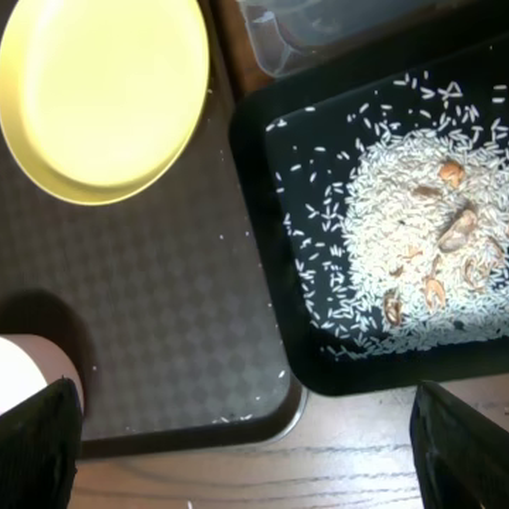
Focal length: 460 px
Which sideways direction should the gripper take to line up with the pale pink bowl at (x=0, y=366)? left
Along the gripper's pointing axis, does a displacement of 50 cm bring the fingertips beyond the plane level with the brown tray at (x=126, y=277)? Yes.
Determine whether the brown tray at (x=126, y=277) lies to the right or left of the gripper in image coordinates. left
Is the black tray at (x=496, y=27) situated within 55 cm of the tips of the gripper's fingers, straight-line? Yes.
